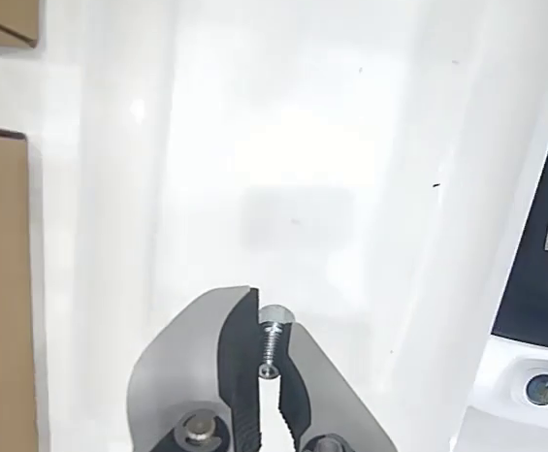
distance between the spot at pixel [164, 361] and the small silver screw near [270, 343]: 32 millimeters
distance between the spot at pixel [55, 368] and the spot at pixel [177, 19]: 243 millimeters
distance between the spot at pixel [425, 166] and the spot at pixel [326, 172]: 59 millimeters
distance between the spot at pixel [463, 161] and the spot at pixel [355, 104]: 73 millimeters
range to the small silver screw near [270, 343]: 124 millimeters
depth of the spot at pixel [326, 172]: 298 millimeters
the spot at pixel [55, 368] camera depth: 319 millimeters
estimated depth of the spot at pixel [425, 166]: 294 millimeters
